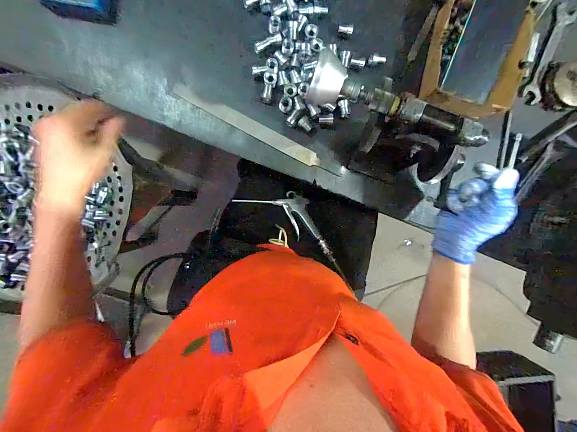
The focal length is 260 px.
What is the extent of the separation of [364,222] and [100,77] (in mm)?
544

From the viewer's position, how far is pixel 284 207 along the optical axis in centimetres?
57.4

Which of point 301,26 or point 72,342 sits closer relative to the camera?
point 72,342

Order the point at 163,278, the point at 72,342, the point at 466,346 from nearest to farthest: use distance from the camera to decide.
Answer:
the point at 72,342 → the point at 466,346 → the point at 163,278

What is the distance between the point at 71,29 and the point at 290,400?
1.906 ft

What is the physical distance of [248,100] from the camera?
426 millimetres

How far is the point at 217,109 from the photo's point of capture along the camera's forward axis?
0.426 meters

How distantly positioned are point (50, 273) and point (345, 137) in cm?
44.5

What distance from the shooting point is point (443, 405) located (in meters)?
0.172

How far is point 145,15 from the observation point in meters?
0.414

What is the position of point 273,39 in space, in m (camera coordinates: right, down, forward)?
(-0.024, -0.278, 0.411)

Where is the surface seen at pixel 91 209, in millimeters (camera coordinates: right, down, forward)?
(-333, -10, 444)

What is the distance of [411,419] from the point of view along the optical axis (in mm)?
171

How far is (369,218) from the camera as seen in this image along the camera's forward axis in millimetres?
569

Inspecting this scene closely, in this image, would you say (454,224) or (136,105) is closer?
(454,224)

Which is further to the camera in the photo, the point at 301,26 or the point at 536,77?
the point at 536,77

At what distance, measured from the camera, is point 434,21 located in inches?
17.25

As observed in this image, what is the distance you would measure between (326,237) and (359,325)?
318mm

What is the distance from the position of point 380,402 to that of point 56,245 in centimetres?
37.0

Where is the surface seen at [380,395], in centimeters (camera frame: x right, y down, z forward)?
(6.5, 12.7, 18.5)

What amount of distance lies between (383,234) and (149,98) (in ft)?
3.723

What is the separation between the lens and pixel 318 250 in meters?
0.564

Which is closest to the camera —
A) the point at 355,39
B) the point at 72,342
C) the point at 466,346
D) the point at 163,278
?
the point at 72,342
